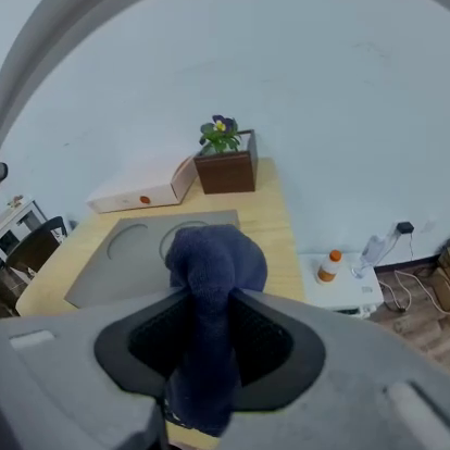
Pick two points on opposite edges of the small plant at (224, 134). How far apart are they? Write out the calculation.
Real size ≈ 7.9 cm
Edges: (202, 134), (237, 134)
Size in the image = 237 - 202 = 35 px
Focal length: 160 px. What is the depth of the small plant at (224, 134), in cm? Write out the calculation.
Distance = focal length · real size / size in the image = 160 · 7.9 / 35 = 36.1 cm
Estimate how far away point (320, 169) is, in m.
0.49
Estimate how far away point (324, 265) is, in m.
0.53
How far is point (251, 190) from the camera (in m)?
0.37
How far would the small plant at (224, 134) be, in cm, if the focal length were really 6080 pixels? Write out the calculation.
Distance = focal length · real size / size in the image = 6080 · 7.9 / 35 = 1372.3 cm
